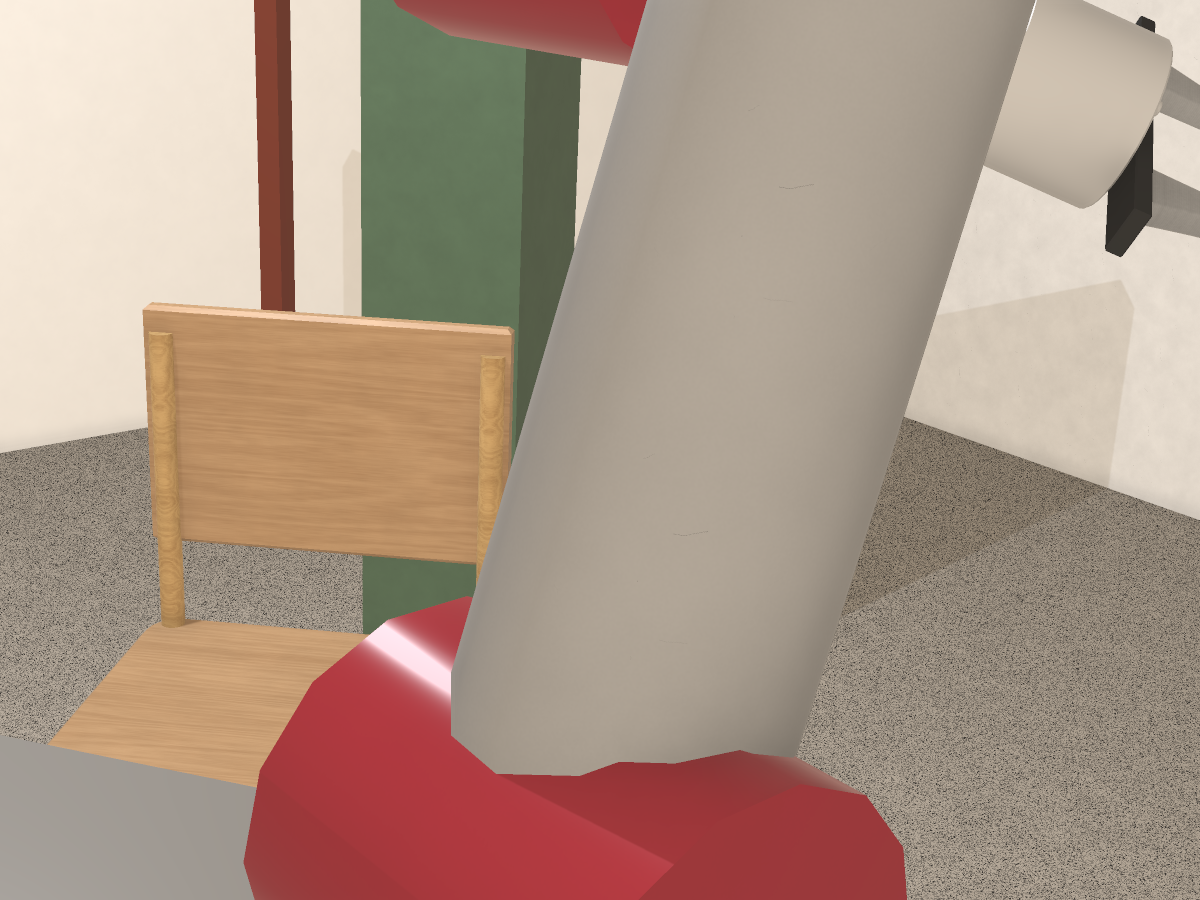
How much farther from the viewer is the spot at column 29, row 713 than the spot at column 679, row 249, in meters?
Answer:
2.424m
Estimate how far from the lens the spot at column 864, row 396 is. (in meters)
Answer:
0.360m
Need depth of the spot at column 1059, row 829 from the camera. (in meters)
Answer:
2.571m
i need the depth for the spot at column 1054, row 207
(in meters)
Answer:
4.013m
